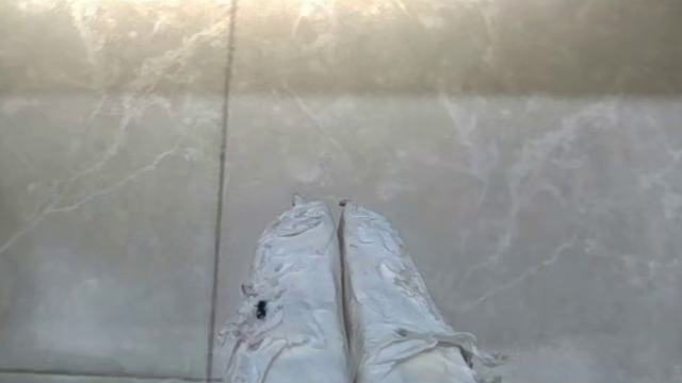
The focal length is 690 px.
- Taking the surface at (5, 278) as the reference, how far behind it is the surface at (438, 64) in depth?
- 11 cm.
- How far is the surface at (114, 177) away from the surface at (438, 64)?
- 40 cm.
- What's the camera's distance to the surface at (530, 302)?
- 74 cm.
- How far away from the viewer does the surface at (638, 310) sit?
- 74 cm.
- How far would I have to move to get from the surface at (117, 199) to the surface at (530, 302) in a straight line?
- 46 cm.
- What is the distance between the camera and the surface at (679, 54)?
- 86 cm.
